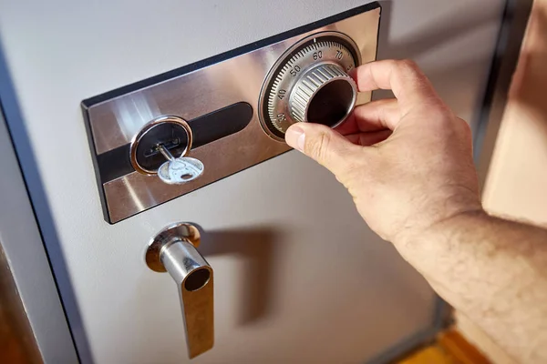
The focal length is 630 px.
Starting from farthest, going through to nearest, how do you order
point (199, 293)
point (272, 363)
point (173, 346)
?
point (272, 363) → point (173, 346) → point (199, 293)

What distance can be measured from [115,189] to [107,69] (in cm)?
10

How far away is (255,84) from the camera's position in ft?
1.68

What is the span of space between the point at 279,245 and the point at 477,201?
0.81ft

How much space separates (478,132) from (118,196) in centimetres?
47

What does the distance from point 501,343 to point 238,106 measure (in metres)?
0.28

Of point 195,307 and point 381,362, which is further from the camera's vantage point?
point 381,362

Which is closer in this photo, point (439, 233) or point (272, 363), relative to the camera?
point (439, 233)

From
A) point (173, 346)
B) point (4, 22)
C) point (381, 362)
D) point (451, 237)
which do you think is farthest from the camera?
point (381, 362)

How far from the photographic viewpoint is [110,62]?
433 millimetres

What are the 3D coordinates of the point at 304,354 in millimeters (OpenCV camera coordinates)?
(42, 230, 839)

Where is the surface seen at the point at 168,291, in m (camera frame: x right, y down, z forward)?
(-0.10, 0.11, 0.61)

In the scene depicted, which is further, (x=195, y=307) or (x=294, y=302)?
(x=294, y=302)

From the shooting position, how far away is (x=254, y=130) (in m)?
0.54

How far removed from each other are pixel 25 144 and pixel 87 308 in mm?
191

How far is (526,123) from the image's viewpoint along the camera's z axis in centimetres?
73

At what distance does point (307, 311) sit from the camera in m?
0.78

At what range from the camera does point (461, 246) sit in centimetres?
46

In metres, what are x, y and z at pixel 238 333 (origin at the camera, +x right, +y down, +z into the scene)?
(-0.04, 0.18, 0.73)

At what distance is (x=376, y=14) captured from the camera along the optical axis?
545 mm

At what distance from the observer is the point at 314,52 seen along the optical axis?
1.71 ft

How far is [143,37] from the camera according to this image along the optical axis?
438mm

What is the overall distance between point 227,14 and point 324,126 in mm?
117
